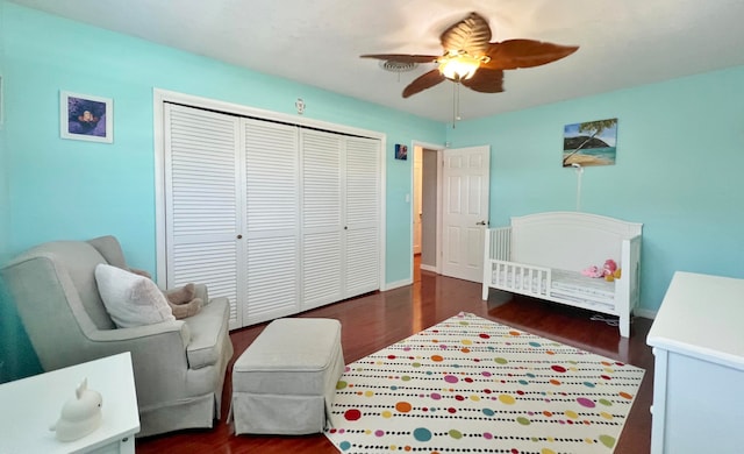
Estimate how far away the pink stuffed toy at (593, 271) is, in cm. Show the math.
Opposite edges: (581, 272), (603, 272)
Actual size ≈ 23.5 cm
Size in pixels = 603 - 581 = 22 px
Focal length ≈ 310 px
Distance = focal length · actual size / size in pixels = 310 · 23.5 / 22 = 331.1 cm
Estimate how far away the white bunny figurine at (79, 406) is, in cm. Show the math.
Opposite edges: (97, 391), (60, 441)
Actual size ≈ 17.6 cm
Size in pixels = √((97 - 60)² + (441 - 391)²) = 62 px
Distance = focal length · actual size / size in pixels = 310 · 17.6 / 62 = 88.0 cm
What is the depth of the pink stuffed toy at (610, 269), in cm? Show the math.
Opposite edges: (611, 259), (611, 281)
Actual size ≈ 22.9 cm
Size in pixels = 281 - 259 = 22 px
Distance = focal length · actual size / size in pixels = 310 · 22.9 / 22 = 322.7 cm
